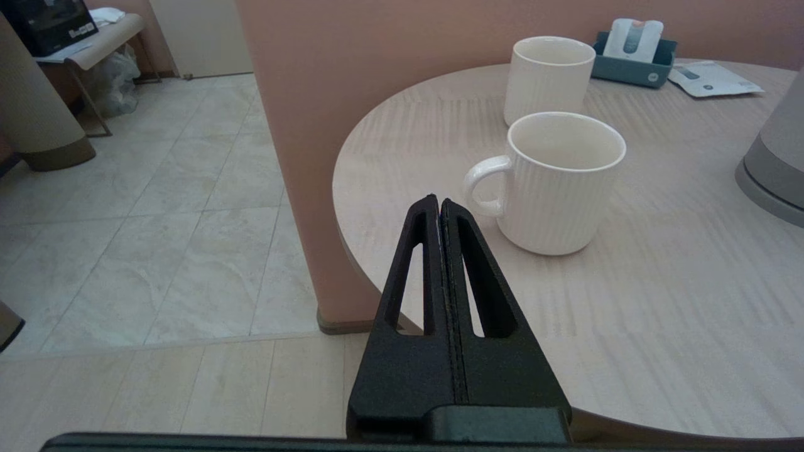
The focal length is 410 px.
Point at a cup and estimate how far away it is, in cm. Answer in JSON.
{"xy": [548, 78], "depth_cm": 43.6}
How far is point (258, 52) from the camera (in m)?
0.610
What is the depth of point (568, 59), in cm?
47.3
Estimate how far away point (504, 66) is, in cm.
63.8
